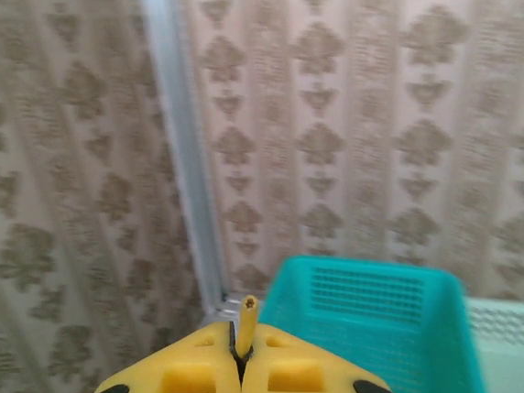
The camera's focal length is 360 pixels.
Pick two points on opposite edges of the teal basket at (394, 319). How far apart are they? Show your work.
Real span: about 30.2 cm
Edges: (295, 257), (482, 383)
Apparent span = sqrt((482 - 295)^2 + (383 - 257)^2) = 225 px
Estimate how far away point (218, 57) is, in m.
0.539
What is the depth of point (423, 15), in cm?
42.9
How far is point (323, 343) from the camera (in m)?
0.570
